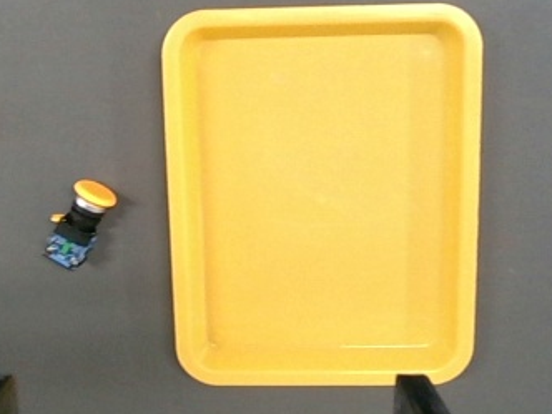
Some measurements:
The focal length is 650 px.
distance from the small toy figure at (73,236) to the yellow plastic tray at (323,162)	23.4 cm
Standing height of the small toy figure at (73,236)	2.9 cm
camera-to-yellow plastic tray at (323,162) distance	58.2 cm
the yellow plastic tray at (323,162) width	26.6 cm
